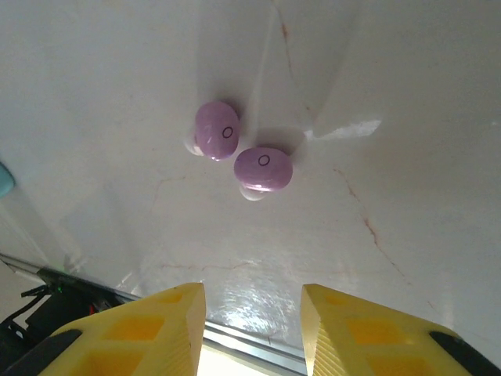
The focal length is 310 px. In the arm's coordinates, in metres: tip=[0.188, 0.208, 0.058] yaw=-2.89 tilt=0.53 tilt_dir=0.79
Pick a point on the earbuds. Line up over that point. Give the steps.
Earbuds: at (264, 166)
Where the gripper would land: (303, 206)
Gap right in the image ≈ -0.013 m
Gap up in the image ≈ 0.023 m
Image right, in the arm's axes = (cos(yaw), sin(yaw)) = (cos(-2.89), sin(-2.89)) = (-0.969, -0.249)
Image up, in the arm's axes = (-sin(yaw), cos(yaw)) = (0.249, -0.969)
Move = gap right × image right + gap up × image up = -0.013 × (-0.969, -0.249) + 0.023 × (0.249, -0.969) = (0.018, -0.019) m
Goal = tip + move = (0.188, 0.208) + (0.018, -0.019) = (0.206, 0.189) m
Distance to move = √(0.018² + (-0.019)²) = 0.026 m
Lined up to begin with (within 0.02 m)? 0.026 ≥ 0.02, so no
